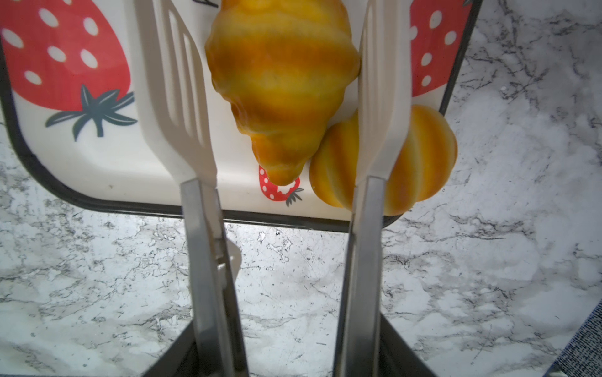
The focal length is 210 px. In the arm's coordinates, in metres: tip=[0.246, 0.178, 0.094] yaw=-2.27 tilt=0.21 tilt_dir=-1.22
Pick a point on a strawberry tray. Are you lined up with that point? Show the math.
Strawberry tray: pixel (67, 90)
Where the gripper would land: (280, 226)
Error right in the image ~ -0.127 m
Error up in the image ~ 0.088 m
Image right, in the arm's axes = (cos(yaw), sin(yaw)) = (cos(-2.27), sin(-2.27)) = (-0.644, -0.765)
Image up, in the arm's axes = (-sin(yaw), cos(yaw)) = (0.765, -0.644)
Move = error right * image right + error up * image up = -0.127 * (-0.644, -0.765) + 0.088 * (0.765, -0.644) = (0.149, 0.040) m
New position = tip + move = (0.246, 0.178) + (0.149, 0.040) = (0.395, 0.218) m
Distance to move = sqrt(0.149**2 + 0.040**2) = 0.154 m
Lined up (within 0.02 m)? 0.154 >= 0.02, so no
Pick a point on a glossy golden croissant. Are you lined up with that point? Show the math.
Glossy golden croissant: pixel (283, 57)
Where the gripper would land: (280, 226)
Error right in the image ~ 0.001 m
Error up in the image ~ 0.097 m
Image right, in the arm's axes = (cos(yaw), sin(yaw)) = (cos(-2.27), sin(-2.27)) = (-0.644, -0.765)
Image up, in the arm's axes = (-sin(yaw), cos(yaw)) = (0.765, -0.644)
Move = error right * image right + error up * image up = 0.001 * (-0.644, -0.765) + 0.097 * (0.765, -0.644) = (0.074, -0.063) m
New position = tip + move = (0.246, 0.178) + (0.074, -0.063) = (0.320, 0.115) m
Distance to move = sqrt(0.074**2 + (-0.063)**2) = 0.097 m
Lined up (within 0.02 m)? 0.097 >= 0.02, so no
